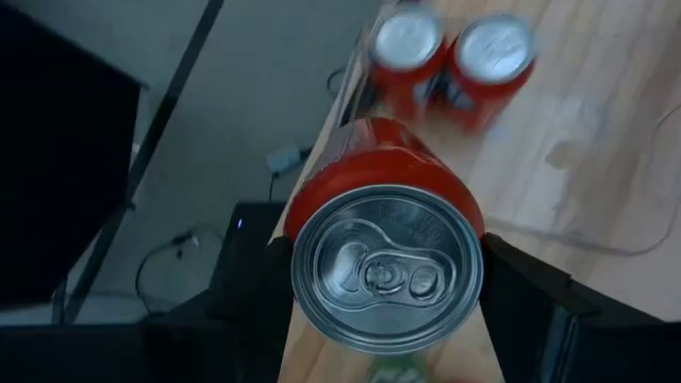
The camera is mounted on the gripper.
Should a stitched panorama frame go on the right or left edge to reveal more space on the side of the gripper opposite the red can at pixel (493, 49)?

left

In a horizontally mirrored copy of this shot, the silver can at pixel (386, 266) sits on which side of the red can at pixel (493, 49), left or right?

right

